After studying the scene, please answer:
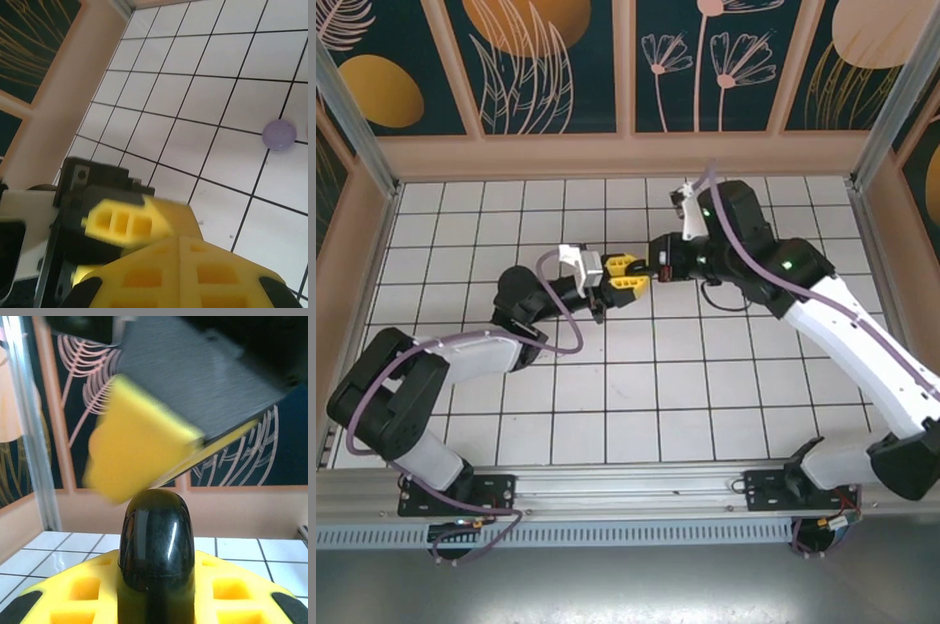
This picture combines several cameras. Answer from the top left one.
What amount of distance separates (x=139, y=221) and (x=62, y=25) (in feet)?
2.325

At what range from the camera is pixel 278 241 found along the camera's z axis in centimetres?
33.8

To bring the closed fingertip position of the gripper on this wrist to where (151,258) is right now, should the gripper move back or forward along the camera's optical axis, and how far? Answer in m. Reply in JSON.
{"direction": "back", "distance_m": 0.020}

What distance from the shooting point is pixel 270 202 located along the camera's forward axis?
1.184ft

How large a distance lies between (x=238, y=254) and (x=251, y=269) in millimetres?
338

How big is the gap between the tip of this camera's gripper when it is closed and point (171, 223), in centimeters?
2.8

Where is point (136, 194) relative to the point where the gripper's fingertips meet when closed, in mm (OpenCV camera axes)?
(-18, -15, 39)

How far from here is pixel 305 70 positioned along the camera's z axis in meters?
0.393

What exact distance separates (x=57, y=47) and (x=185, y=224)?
698mm

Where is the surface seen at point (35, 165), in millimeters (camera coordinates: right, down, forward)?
(-324, 33, 717)

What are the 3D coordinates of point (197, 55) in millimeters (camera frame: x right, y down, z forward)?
(95, -214, 543)

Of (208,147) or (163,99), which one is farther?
(163,99)

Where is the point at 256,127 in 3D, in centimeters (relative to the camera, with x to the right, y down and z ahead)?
(17.1, -4.3, 41.1)

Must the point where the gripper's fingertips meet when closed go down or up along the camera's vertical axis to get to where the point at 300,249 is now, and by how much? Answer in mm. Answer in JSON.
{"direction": "down", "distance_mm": 92}

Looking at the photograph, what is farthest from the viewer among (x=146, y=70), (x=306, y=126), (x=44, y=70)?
(x=44, y=70)

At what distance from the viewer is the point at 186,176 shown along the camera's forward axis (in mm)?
460

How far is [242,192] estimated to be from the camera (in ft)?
1.284

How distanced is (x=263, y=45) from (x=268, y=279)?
1.614 ft

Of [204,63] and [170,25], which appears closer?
[204,63]

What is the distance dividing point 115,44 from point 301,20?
1.630 ft

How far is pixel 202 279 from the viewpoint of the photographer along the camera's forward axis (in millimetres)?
68

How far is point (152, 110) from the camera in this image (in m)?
0.568

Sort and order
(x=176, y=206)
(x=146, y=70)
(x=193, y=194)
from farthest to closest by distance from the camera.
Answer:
1. (x=146, y=70)
2. (x=193, y=194)
3. (x=176, y=206)

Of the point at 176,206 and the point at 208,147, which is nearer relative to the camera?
the point at 176,206

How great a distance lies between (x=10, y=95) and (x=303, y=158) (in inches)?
25.63

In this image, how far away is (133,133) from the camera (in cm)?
57.9

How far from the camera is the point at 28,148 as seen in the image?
696mm
